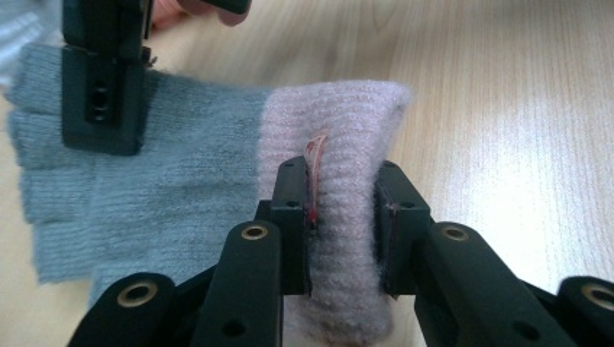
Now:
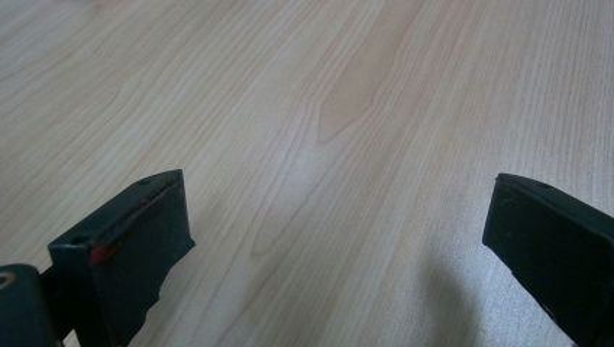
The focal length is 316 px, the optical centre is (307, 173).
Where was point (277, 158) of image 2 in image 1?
hidden
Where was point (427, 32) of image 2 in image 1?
[410, 72]
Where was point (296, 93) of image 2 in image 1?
hidden
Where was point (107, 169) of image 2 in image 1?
hidden
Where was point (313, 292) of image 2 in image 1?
out of view
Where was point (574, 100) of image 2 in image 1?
[580, 126]
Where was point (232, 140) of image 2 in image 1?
hidden
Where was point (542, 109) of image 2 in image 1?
[550, 143]
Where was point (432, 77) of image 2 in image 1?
[429, 127]
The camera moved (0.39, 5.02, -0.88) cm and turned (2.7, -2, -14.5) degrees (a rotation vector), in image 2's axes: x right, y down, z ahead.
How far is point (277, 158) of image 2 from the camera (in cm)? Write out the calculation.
In image 1: hidden, so can't triangulate
Estimated depth: about 14.6 cm
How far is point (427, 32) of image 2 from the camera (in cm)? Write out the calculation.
In image 1: (410, 72)
Lens distortion: small
Without the rotation = (410, 72) rotated by (-2.7, 2, 14.5) degrees = (441, 117)
Parallax in y = 117 - 32 = 85 px
Pixels from centre = 117 - 173 = -56 px
Depth = (focal length * move down - pixels from centre * move ahead) / parallax = (316 * 5.02 - (-56) * (-0.88)) / 85 = (1586.32 - 49.28) / 85 = 1537.04 / 85 = 18.1 cm
